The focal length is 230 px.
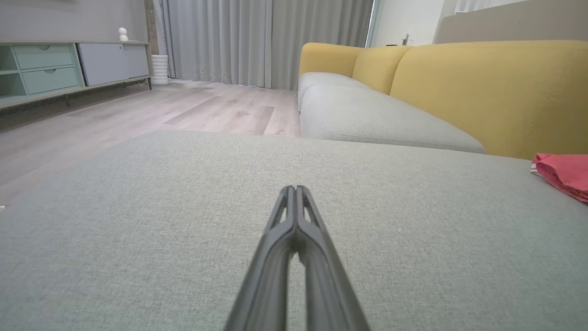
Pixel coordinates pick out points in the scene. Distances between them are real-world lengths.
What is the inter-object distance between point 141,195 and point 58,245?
83 mm

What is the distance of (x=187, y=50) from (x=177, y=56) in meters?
0.18

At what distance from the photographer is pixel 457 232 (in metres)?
0.24

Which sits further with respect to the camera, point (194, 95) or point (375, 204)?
point (194, 95)

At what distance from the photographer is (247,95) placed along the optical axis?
9.348 ft

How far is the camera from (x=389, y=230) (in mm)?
231

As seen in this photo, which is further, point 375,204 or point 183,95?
point 183,95

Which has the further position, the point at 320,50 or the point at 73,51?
the point at 320,50

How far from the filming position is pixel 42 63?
1412mm

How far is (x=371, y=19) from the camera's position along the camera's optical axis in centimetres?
318.0

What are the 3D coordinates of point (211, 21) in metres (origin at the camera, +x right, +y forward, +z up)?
(-1.170, 3.260, 2.037)

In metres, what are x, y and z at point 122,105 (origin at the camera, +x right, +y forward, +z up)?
(-1.489, 1.970, 0.525)

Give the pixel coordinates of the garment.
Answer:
[569,176]

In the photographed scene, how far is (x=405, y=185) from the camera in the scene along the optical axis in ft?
1.02

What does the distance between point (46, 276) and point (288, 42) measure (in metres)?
3.73

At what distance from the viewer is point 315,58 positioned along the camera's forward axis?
8.838ft

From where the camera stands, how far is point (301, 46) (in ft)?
11.14

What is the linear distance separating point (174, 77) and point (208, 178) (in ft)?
12.95
